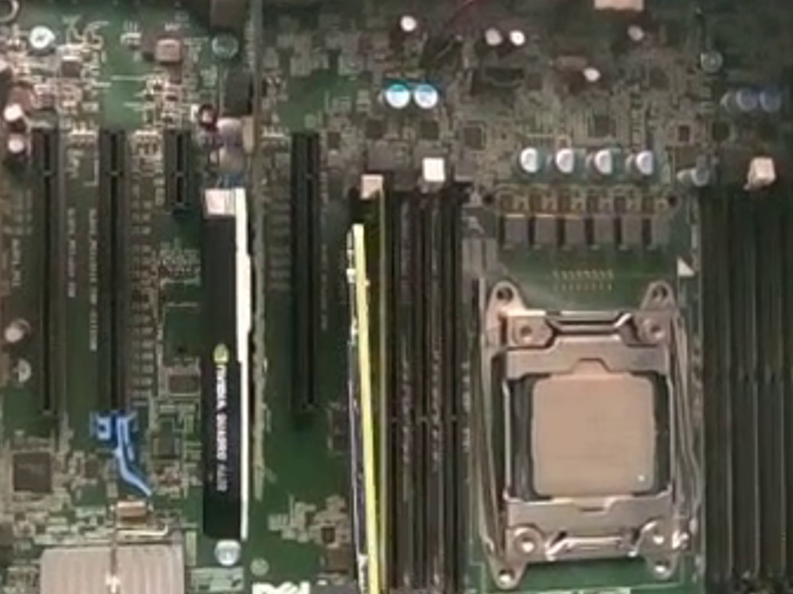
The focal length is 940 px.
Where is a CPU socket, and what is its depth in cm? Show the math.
Location: (586, 446)
Opposite edges: (582, 312), (582, 559)
Size in pixels = 559 - 312 = 247 px
Actual size ≈ 8.3 cm
Depth = focal length * actual size / size in pixels = 940 * 8.3 / 247 = 31.6 cm
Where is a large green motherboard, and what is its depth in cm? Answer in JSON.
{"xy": [29, 496], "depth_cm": 29.4}
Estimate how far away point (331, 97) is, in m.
0.31
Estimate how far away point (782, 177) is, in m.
0.32
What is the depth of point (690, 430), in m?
0.32
